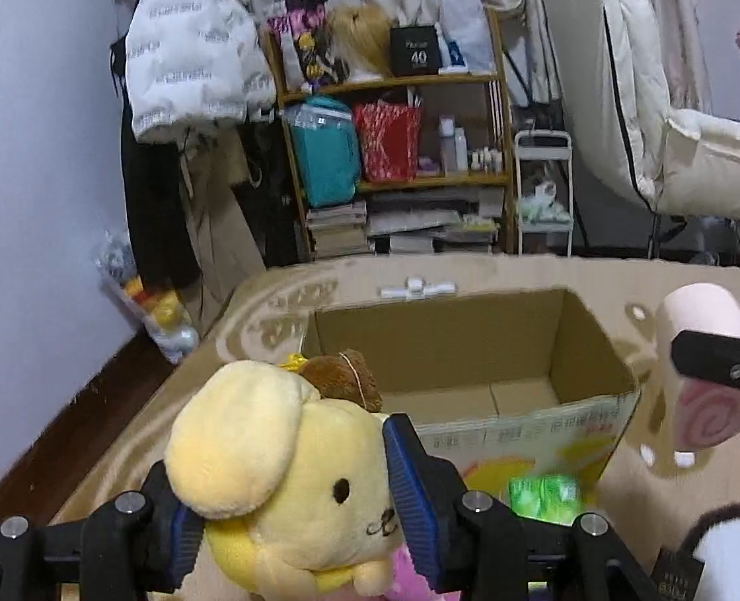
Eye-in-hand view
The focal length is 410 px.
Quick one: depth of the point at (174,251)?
108.3 centimetres
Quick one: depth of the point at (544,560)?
6.4 centimetres
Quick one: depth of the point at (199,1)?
77.3 centimetres
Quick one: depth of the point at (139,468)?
33.7 centimetres
